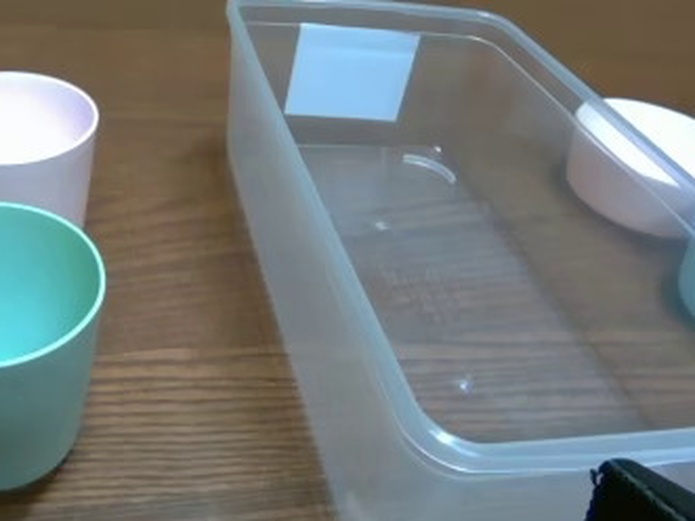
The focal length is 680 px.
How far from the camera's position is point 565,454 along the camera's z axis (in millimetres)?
190

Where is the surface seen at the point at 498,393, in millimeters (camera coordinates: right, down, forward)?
(70, 63, 336)

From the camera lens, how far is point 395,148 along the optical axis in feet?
1.609

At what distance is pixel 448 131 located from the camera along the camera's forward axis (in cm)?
49.0

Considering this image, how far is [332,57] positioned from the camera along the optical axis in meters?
0.430

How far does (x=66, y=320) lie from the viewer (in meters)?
0.248

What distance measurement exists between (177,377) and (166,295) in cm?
5.2

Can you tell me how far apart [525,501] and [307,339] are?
0.361ft

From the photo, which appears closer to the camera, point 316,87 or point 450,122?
point 316,87

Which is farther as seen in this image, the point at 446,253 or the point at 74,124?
the point at 446,253

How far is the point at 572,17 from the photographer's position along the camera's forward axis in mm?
693

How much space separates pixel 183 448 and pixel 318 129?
25.8 centimetres

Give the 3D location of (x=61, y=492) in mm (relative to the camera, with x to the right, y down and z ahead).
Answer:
(-106, 86, 244)

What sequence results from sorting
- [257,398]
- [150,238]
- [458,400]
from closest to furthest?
[257,398]
[458,400]
[150,238]

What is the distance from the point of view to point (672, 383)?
0.333 metres

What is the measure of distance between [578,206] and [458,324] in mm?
94

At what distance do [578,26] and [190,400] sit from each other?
587 millimetres

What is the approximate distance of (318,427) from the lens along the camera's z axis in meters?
0.286

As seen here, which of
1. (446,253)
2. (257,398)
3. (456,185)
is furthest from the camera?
(456,185)

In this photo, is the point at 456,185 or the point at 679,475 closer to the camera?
the point at 679,475

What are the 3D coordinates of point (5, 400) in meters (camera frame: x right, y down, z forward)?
(-0.102, 0.042, 0.193)

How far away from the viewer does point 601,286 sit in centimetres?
37.3

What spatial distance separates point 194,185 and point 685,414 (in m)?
0.281
